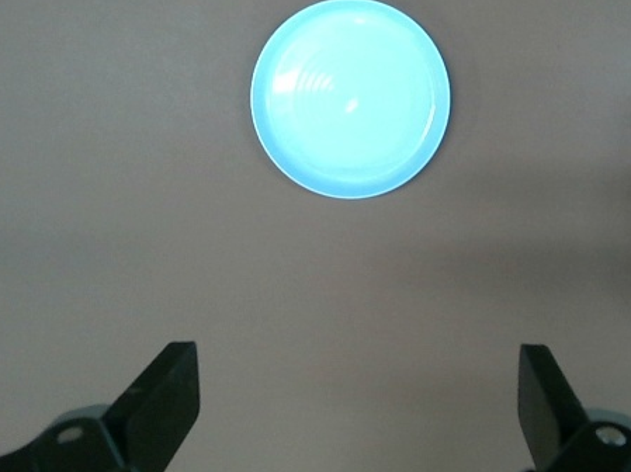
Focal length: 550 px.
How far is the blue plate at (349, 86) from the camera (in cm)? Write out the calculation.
True span ≈ 18.5 cm
Opposite edges: (250, 99), (449, 99)
Span in pixels = 449 - 250 = 199 px
Depth = focal length × true span / span in pixels = 550 × 18.5 / 199 = 51.1 cm
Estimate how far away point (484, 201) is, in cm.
53.3
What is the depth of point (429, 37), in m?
0.51
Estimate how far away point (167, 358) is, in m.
0.14
